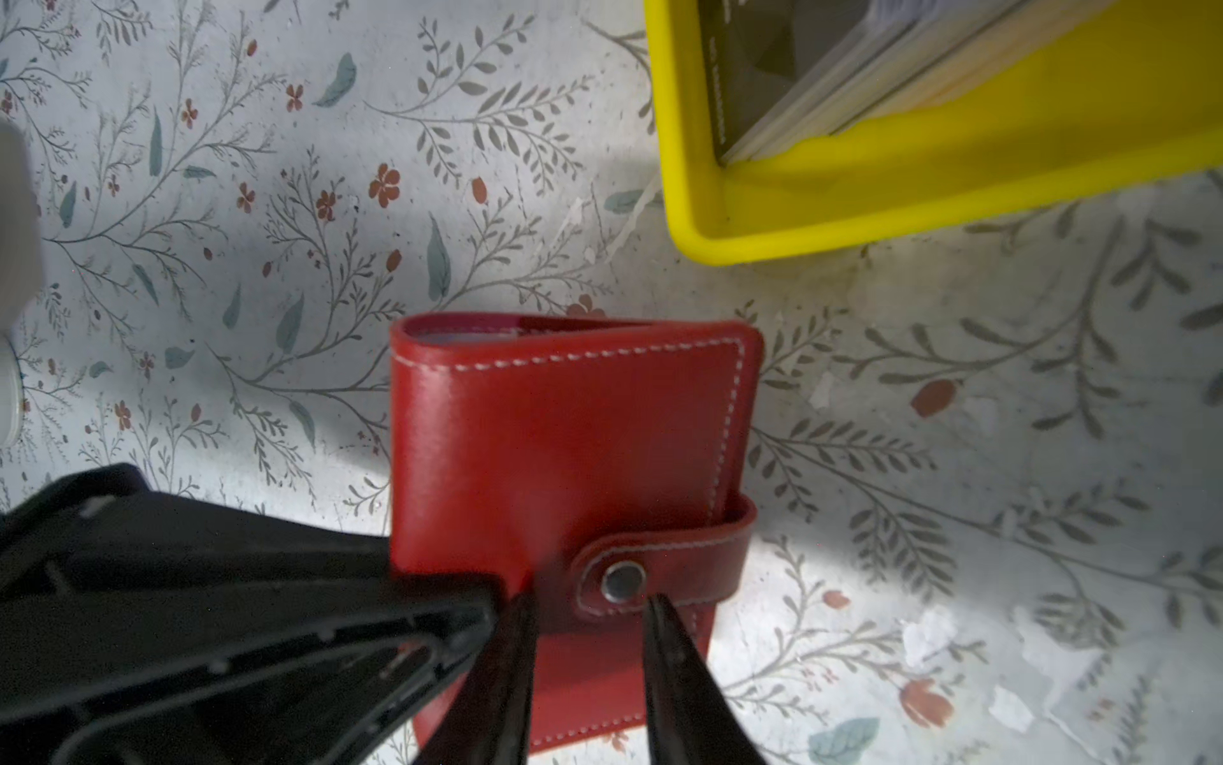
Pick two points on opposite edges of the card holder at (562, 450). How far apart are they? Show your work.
Actual span ~ 7.6 cm
Edges: (391, 528), (749, 541)
Span in pixels = sqrt((749 - 391)**2 + (541 - 528)**2) = 358 px
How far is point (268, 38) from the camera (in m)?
0.199
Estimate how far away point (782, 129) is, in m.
0.105
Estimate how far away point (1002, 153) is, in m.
0.103
